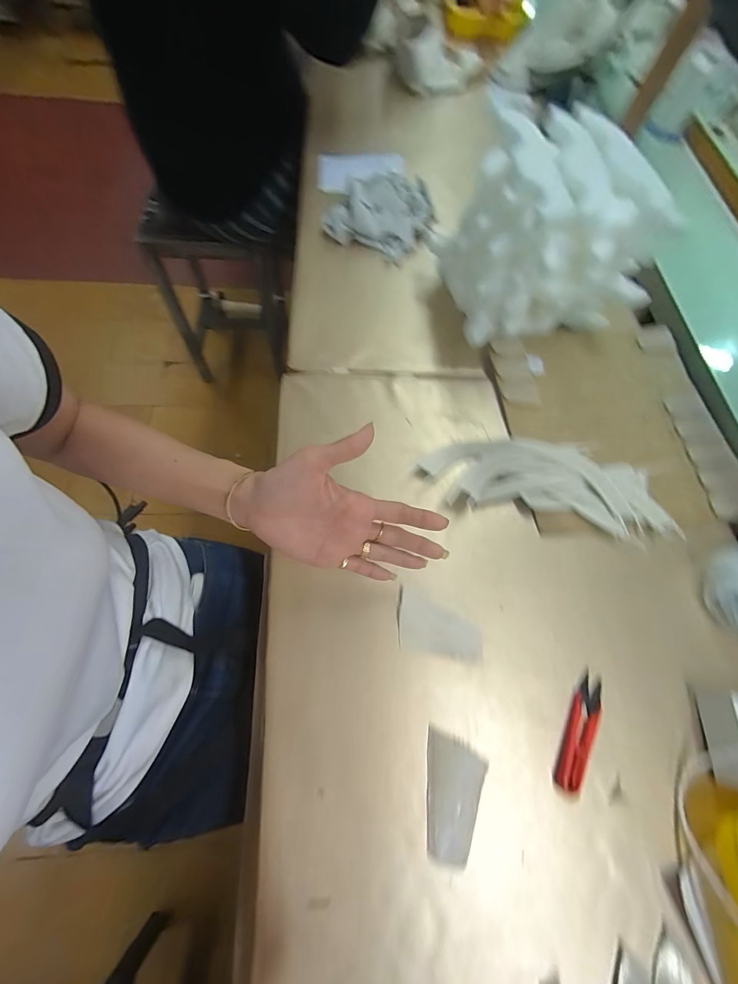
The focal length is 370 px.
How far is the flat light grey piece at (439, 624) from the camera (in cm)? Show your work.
Edges: (396, 615), (481, 637)
True span ≈ 8.8 cm
Span in the image = √((481 − 396)² + (637 − 615)²) = 88 px
Depth = focal length × true span / span in the image = 370 × 8.8 / 88 = 37.0 cm
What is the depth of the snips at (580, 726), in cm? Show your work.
Edges: (596, 678), (567, 795)
True span ≈ 11.1 cm
Span in the image = √((596 − 567)² + (795 − 678)²) = 121 px
Depth = focal length × true span / span in the image = 370 × 11.1 / 121 = 33.9 cm
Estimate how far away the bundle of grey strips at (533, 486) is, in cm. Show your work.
Edges: (415, 471), (671, 517)
True span ≈ 29.9 cm
Span in the image = √((671 − 415)² + (517 − 471)²) = 260 px
Depth = focal length × true span / span in the image = 370 × 29.9 / 260 = 42.5 cm
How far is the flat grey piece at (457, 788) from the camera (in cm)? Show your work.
Edges: (454, 735), (452, 869)
True span ≈ 11.4 cm
Span in the image = √((454 − 452)² + (869 − 735)²) = 134 px
Depth = focal length × true span / span in the image = 370 × 11.4 / 134 = 31.5 cm
